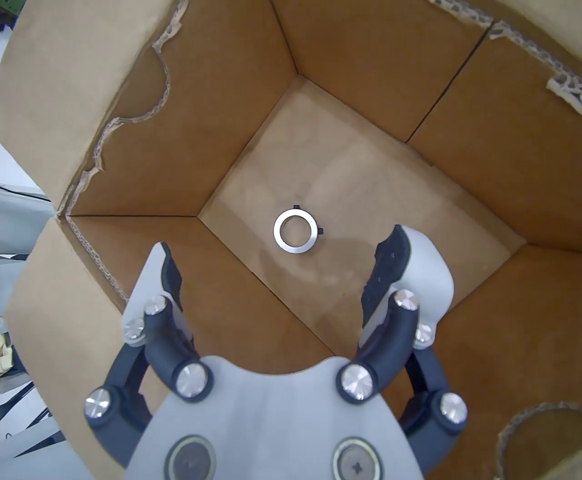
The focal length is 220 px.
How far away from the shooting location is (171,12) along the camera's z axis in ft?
0.38

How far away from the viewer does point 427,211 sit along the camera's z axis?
21.0 centimetres

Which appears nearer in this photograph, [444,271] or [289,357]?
[444,271]

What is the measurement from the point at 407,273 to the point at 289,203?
18.3 cm

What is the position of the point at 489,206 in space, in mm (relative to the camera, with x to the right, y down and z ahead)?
(193, -23, 187)

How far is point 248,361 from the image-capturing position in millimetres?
162

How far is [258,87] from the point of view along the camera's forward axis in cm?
20.9

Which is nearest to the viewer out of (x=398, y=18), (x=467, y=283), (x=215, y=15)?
(x=398, y=18)

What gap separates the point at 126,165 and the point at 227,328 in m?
0.15

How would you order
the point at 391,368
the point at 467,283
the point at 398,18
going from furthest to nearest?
1. the point at 467,283
2. the point at 398,18
3. the point at 391,368

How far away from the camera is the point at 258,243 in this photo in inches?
10.52

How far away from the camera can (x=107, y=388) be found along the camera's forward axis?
63 mm

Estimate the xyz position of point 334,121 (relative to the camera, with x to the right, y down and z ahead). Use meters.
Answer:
(0.056, -0.120, 0.232)

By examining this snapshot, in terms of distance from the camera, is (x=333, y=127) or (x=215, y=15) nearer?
(x=215, y=15)

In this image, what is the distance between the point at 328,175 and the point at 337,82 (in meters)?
0.09

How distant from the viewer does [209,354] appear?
0.14m

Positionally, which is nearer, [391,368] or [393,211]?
[391,368]

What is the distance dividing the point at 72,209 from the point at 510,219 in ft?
1.18

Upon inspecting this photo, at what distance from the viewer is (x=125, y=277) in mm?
150

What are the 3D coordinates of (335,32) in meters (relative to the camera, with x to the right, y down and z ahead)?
(0.037, -0.135, 0.138)

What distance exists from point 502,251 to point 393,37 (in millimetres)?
213

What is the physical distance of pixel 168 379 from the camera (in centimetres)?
6.1

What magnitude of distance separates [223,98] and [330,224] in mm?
161
